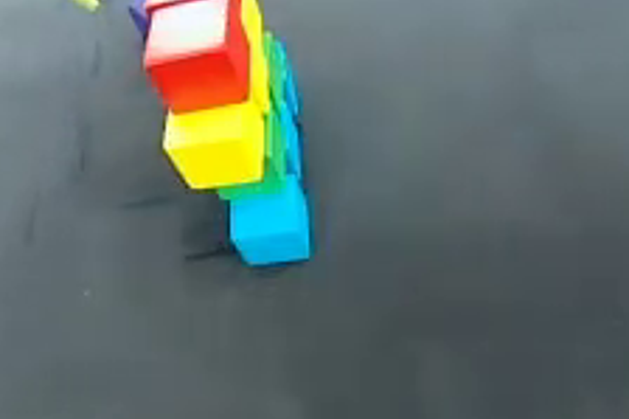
Input: Which is closer to the camera if you compare the red cube near [200, 63] and the small matte blue cube near [268, 223]?
A) the small matte blue cube
B) the red cube
Output: B) the red cube
Input: How much is the width of the small matte blue cube near [268, 223]?
A) 2 centimeters
B) 7 centimeters
C) 3 centimeters
D) 14 centimeters
Output: C) 3 centimeters
Input: Give me the depth of the yellow cube near [212, 144].
A) 12 centimeters
B) 35 centimeters
C) 21 centimeters
Output: C) 21 centimeters
